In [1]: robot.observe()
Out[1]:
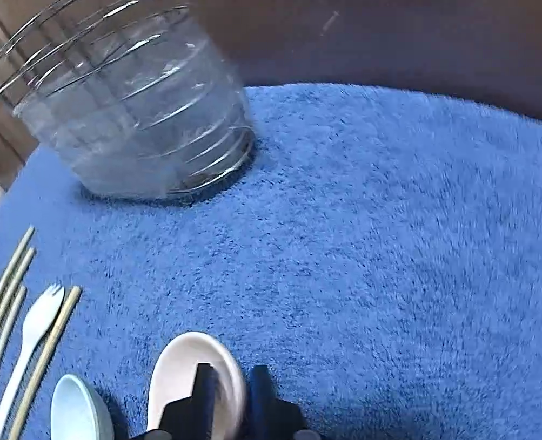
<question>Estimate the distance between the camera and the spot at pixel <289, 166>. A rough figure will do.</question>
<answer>About 19 centimeters</answer>
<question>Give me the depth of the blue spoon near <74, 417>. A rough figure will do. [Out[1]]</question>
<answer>About 11 centimeters</answer>
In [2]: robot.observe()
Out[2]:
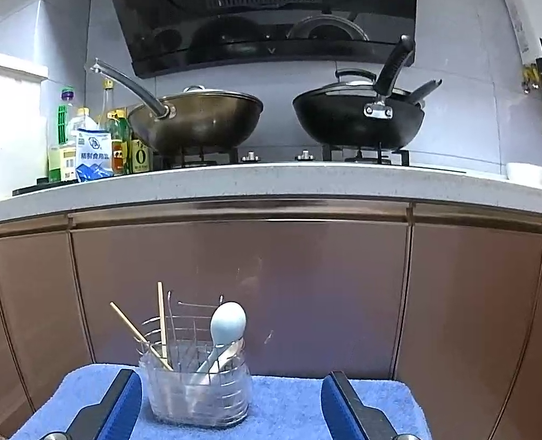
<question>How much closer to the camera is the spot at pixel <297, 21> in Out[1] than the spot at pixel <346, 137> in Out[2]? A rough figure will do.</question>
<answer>49 centimeters</answer>
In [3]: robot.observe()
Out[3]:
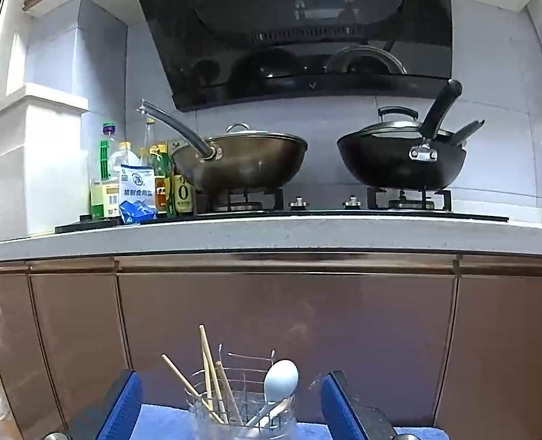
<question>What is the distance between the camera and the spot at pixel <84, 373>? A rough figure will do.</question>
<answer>About 56 centimeters</answer>
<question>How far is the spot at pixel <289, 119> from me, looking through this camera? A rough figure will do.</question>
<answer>About 103 centimeters</answer>
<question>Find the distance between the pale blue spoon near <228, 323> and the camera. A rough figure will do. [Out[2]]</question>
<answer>About 35 centimeters</answer>
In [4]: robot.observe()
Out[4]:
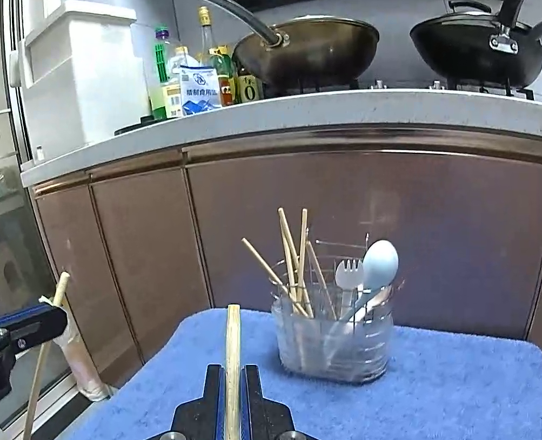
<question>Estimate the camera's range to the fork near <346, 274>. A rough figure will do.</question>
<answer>About 31 centimeters</answer>
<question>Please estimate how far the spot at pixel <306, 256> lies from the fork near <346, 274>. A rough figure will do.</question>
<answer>About 10 centimeters</answer>
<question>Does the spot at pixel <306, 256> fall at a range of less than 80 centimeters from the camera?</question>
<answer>Yes</answer>
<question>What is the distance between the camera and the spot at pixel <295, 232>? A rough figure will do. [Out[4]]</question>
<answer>About 49 centimeters</answer>
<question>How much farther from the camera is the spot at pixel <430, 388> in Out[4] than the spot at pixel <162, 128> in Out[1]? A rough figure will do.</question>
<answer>18 centimeters</answer>
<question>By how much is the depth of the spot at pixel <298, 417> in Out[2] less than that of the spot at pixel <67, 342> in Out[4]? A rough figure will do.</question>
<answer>44 centimeters</answer>
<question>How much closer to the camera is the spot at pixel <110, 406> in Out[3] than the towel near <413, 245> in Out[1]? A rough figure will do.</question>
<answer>6 centimeters</answer>
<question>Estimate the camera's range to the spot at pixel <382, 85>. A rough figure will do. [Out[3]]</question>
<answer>About 92 centimeters</answer>
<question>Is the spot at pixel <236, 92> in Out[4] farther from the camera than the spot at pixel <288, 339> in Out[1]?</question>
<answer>Yes</answer>
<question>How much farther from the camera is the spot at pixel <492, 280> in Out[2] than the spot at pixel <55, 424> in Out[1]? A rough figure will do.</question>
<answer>35 centimeters</answer>
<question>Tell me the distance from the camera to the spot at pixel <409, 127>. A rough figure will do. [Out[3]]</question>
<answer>About 60 centimeters</answer>
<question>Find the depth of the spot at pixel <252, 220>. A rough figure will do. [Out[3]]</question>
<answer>About 48 centimeters</answer>
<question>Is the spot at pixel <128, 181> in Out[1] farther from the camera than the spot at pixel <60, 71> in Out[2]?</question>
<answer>No</answer>
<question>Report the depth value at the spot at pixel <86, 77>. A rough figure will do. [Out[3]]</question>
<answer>About 88 centimeters</answer>
